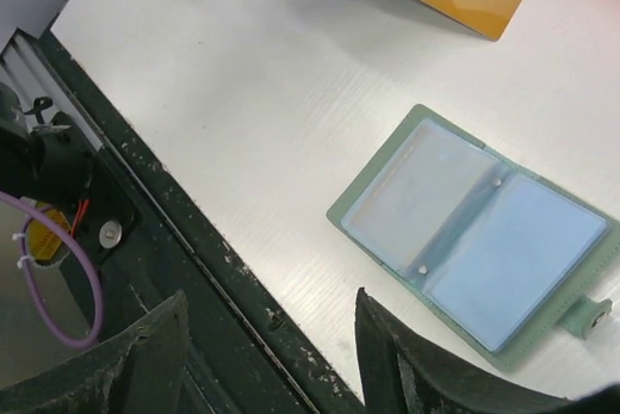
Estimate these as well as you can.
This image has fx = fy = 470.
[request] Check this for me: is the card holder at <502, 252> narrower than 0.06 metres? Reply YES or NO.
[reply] NO.
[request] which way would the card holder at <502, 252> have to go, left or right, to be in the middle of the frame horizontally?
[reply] Left.
